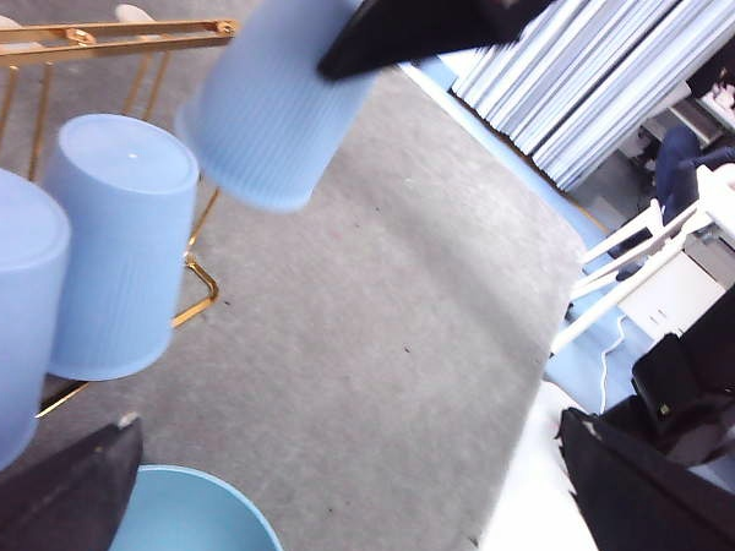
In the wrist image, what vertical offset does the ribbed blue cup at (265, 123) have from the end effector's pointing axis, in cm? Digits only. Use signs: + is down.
-5.9
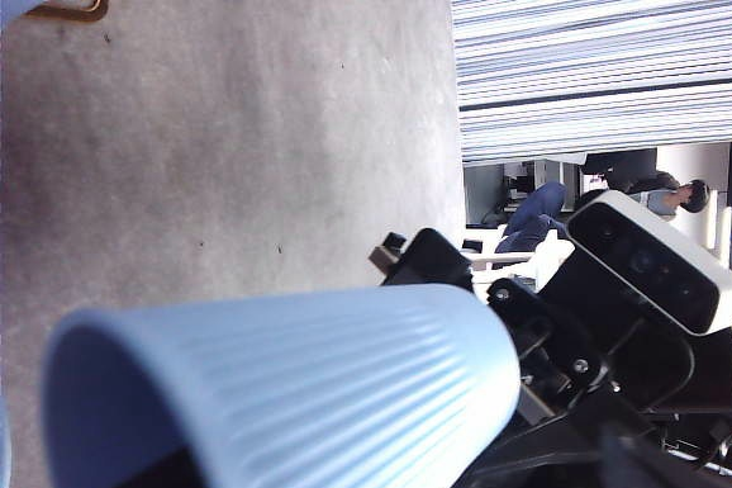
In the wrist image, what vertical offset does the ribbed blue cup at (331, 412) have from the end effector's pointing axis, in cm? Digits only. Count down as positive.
-1.9
